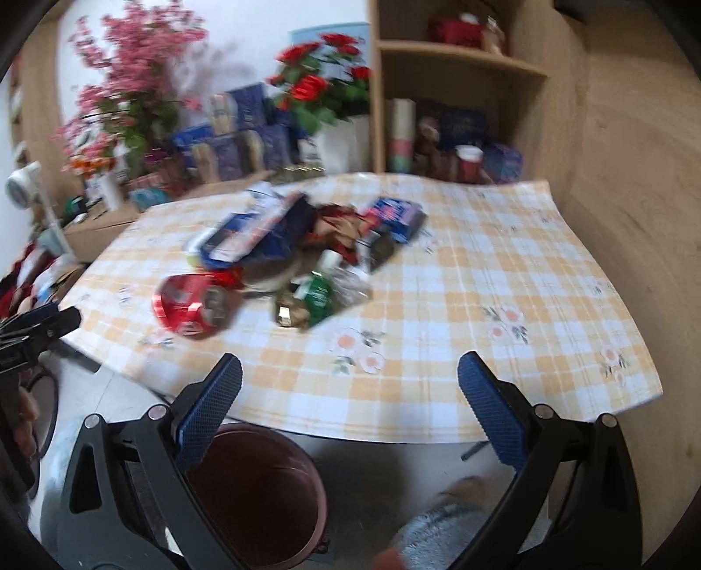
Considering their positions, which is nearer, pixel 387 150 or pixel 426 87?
pixel 387 150

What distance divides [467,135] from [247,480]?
114.2 cm

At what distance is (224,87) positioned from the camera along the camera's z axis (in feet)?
2.593

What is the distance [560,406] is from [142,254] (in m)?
0.778

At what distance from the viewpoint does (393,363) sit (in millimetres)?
270

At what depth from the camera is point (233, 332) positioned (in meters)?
0.311

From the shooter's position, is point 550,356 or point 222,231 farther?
point 222,231

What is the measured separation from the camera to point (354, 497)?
1.693ft

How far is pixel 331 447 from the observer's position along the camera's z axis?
2.046 feet

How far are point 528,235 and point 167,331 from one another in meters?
0.637

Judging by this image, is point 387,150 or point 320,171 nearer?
point 387,150

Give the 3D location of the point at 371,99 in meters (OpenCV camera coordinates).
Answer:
(0.049, -0.430, 0.533)

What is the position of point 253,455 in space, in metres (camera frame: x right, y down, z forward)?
(-0.189, 0.339, 0.422)

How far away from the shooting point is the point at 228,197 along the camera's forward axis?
0.649m

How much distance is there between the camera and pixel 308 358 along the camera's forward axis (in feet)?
0.924

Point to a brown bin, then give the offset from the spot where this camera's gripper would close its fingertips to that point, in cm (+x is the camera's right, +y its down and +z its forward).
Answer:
(253,491), offset (-21.9, 43.6, 31.2)

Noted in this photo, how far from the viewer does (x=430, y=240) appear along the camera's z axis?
430 mm

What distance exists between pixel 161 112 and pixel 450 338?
1278mm
